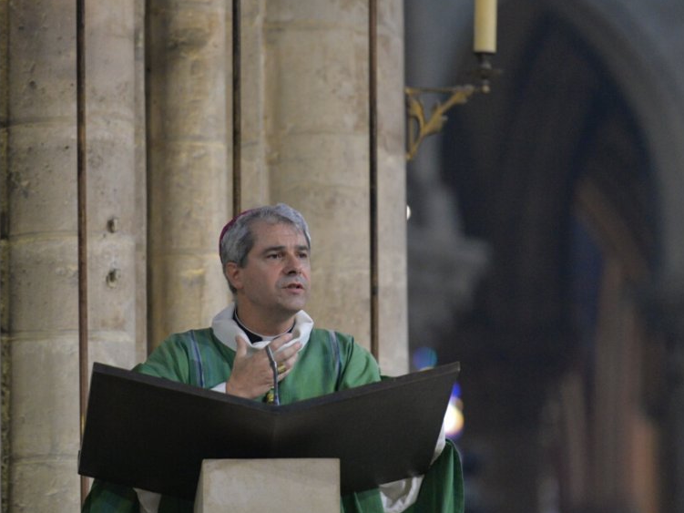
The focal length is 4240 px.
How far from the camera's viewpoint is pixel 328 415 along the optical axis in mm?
6605

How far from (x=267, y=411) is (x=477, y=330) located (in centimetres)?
3703

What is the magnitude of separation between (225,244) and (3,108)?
11.2ft

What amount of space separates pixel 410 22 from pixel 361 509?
22456 millimetres

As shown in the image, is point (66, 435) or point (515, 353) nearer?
point (66, 435)

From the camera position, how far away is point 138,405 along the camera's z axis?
662cm

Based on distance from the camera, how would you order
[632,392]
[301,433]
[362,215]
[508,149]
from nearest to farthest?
[301,433] → [362,215] → [508,149] → [632,392]

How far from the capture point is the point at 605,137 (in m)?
42.3

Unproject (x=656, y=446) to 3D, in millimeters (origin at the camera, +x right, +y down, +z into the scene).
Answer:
(3178, 1925, 42943)

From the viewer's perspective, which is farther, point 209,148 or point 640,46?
point 640,46

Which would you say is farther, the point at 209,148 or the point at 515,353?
the point at 515,353

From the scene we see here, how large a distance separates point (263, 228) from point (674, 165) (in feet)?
79.8

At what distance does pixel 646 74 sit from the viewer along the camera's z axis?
104 ft

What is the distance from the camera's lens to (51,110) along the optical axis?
10.8 metres

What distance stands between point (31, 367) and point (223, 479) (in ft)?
14.0

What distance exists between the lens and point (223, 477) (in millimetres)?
6511

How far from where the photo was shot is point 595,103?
41.3 m

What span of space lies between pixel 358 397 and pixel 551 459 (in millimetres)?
48569

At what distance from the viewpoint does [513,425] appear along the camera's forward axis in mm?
43378

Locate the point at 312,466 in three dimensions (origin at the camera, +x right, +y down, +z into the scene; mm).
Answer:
(-45, 324, 6566)

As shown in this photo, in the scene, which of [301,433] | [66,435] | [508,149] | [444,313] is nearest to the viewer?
[301,433]

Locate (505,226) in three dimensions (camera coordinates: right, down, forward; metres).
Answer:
(1.67, -0.31, 43.16)

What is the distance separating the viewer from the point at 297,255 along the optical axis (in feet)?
24.6
